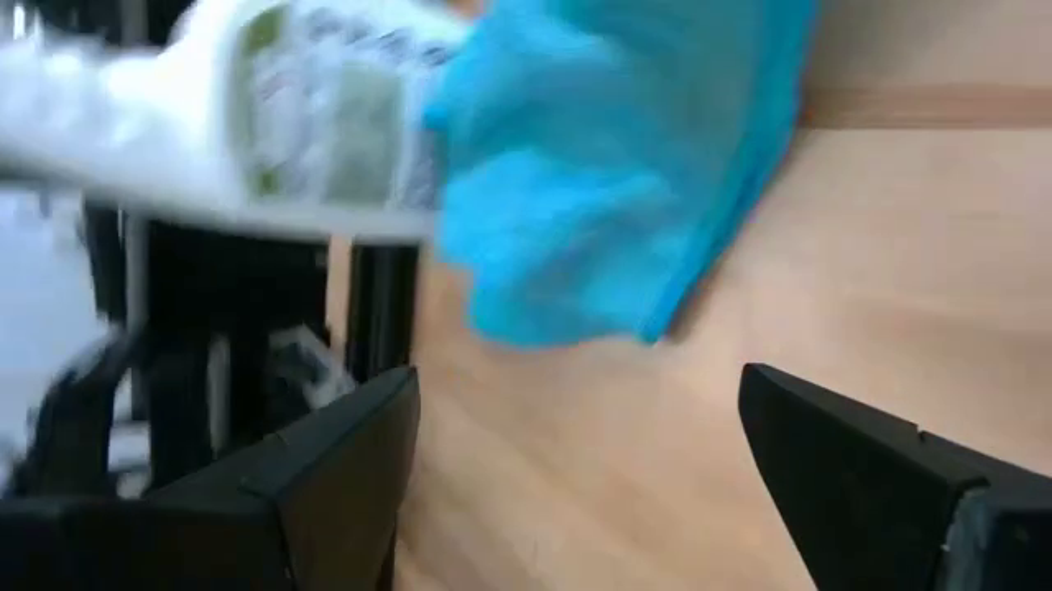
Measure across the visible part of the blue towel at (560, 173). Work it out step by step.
Real size ≈ 10.8 cm
Edges: (446, 173), (771, 173)
Apparent size = 771 - 446 = 325 px
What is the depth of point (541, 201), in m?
0.17
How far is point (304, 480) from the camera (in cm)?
6.4
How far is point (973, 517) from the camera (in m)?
0.06
